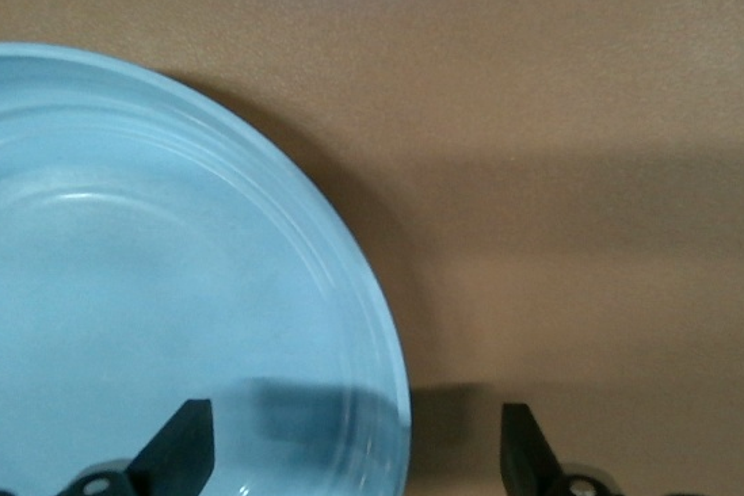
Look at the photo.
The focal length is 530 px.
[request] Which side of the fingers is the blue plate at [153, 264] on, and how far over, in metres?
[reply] left: 0.062 m
